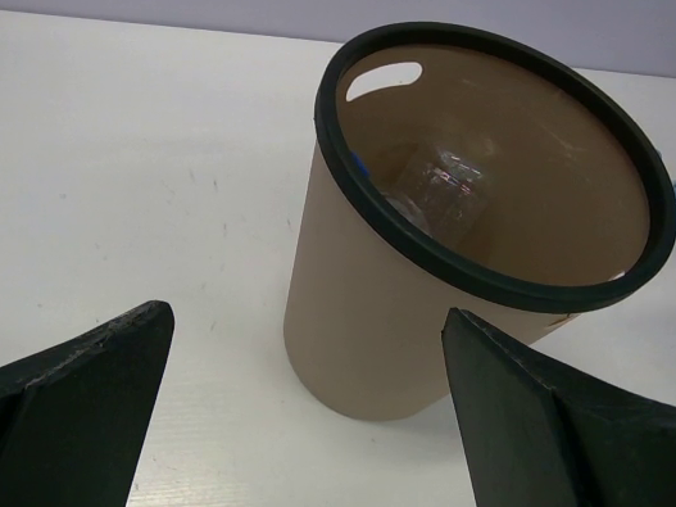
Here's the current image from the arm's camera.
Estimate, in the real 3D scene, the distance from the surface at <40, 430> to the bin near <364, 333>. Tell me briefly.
Around 21.7 centimetres, point to point.
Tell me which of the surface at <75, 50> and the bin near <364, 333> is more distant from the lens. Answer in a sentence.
I'd go with the surface at <75, 50>.
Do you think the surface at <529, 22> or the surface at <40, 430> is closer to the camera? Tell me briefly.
Going with the surface at <40, 430>.
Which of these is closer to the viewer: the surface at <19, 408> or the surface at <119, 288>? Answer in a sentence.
The surface at <19, 408> is closer.
